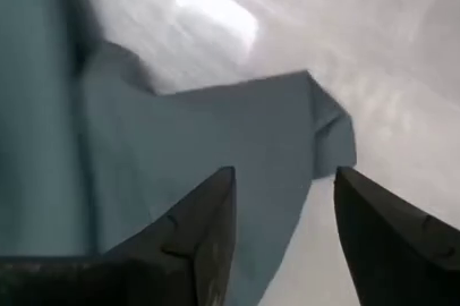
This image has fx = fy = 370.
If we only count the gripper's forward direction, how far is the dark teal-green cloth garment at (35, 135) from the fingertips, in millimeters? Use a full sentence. Moving straight along its axis, the tool tip reaches the level of the dark teal-green cloth garment at (35, 135) after 107 millimeters.
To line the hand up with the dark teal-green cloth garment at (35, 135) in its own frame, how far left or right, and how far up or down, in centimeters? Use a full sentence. In gripper coordinates, pointing the fingers straight at the dark teal-green cloth garment at (35, 135) calls for a shift of 14.1 centimeters left and 3.0 centimeters down.
